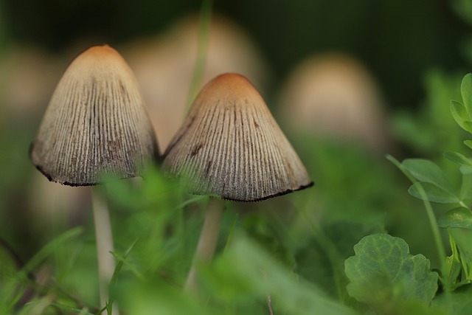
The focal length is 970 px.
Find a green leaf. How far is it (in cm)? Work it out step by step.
Position in the image: (389, 272)
Edges: (345, 261), (436, 285)
Apparent size = √((436 - 345)² + (285 - 261)²) = 94 px
True size ≈ 1.5 cm
Distance from the camera = focal length × true size / apparent size = 970 × 1.5 / 94 = 15.5 cm
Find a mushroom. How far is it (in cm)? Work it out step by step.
Position in the image: (231, 153)
Edges: (193, 288), (240, 75)
Apparent size = √((240 - 193)² + (288 - 75)²) = 218 px
True size ≈ 3.8 cm
Distance from the camera = focal length × true size / apparent size = 970 × 3.8 / 218 = 16.9 cm
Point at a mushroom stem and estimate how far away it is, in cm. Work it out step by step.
Position in the image: (206, 240)
Edges: (189, 291), (220, 199)
Apparent size = √((220 - 189)² + (291 - 199)²) = 97 px
True size ≈ 1.8 cm
Distance from the camera = focal length × true size / apparent size = 970 × 1.8 / 97 = 18.0 cm
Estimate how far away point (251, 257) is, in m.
0.135
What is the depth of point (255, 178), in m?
0.166
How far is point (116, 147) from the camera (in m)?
0.169
